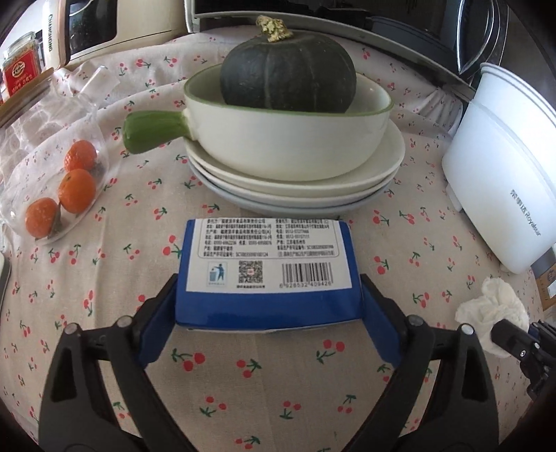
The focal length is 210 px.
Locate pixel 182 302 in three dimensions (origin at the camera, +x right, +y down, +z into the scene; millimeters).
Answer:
(-40, 39, 88)

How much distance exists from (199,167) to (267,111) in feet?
0.195

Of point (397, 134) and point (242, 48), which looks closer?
point (242, 48)

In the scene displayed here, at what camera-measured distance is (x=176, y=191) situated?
151mm

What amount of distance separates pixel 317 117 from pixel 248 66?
0.196 ft

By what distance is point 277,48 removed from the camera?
9.8cm

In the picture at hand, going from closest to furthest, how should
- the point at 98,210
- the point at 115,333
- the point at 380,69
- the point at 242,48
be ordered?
the point at 115,333 < the point at 242,48 < the point at 98,210 < the point at 380,69

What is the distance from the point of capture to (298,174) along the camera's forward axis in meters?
0.108

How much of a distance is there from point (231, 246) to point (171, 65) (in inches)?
8.20

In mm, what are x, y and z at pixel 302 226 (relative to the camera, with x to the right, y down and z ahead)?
(19, 4, 116)

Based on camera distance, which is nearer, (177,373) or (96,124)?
(177,373)

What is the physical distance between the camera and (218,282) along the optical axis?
0.309ft

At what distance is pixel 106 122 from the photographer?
16.2 cm

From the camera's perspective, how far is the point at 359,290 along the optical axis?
0.097m

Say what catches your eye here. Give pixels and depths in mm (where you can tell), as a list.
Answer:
- green-handled bowl (278, 139): 96 mm
- white barcode label (268, 275): 99 mm
- glass jar (22, 65)
- dark pumpkin (288, 70): 98 mm

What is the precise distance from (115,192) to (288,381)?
0.612ft

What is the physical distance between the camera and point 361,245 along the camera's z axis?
13.5cm

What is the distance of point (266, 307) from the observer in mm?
90
